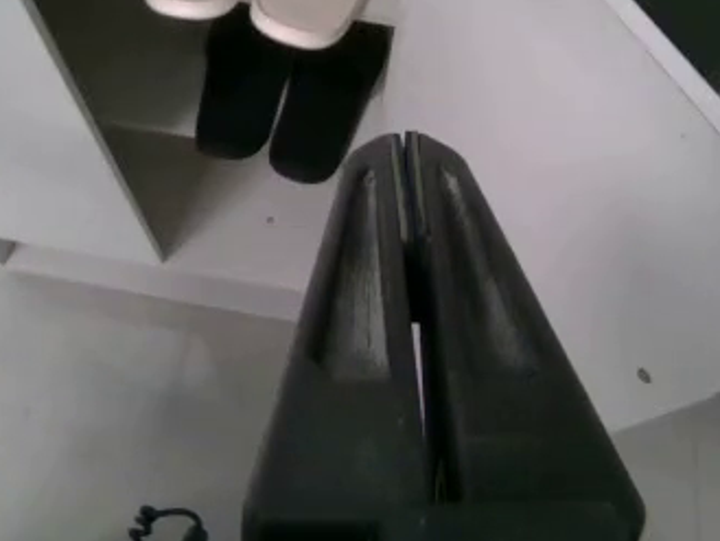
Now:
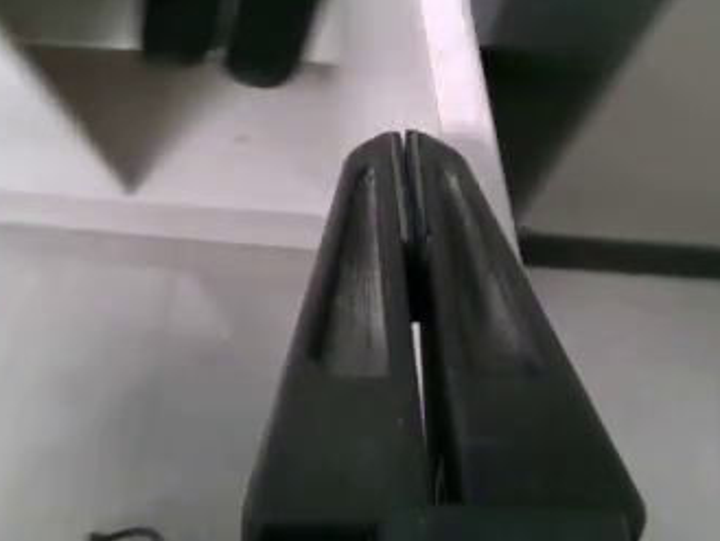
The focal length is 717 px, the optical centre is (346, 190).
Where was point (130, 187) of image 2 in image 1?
[163, 255]
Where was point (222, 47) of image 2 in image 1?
[270, 142]
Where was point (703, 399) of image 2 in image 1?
[678, 505]
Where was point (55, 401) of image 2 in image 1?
[66, 450]
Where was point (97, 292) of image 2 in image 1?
[117, 348]
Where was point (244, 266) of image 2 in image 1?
[257, 336]
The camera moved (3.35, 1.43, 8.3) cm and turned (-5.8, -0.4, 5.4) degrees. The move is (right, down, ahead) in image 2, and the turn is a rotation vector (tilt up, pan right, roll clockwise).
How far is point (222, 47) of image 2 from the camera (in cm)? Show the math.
Same point in image 1: (270, 142)
Lens distortion: small
With the camera's turn undone = (270, 142) rotated by (5.8, 0.4, -5.4) degrees = (267, 76)
Shift in x = 267 - 222 = 45 px
Pixels from centre = 267 - 346 = -79 px
Depth = (focal length * move right - pixels from centre * move ahead) / shift = (717 * 3.35 - (-79) * 8.3) / 45 = (2401.95 - (-655.7)) / 45 = 3057.65 / 45 = 67.9 cm
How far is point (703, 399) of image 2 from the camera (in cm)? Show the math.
Same point in image 1: (678, 505)
Lens distortion: small
With the camera's turn undone = (678, 505) rotated by (5.8, 0.4, -5.4) degrees = (696, 392)
Shift in x = 696 - 703 = -7 px, too small to triangulate
Depth ≈ 96.8 cm
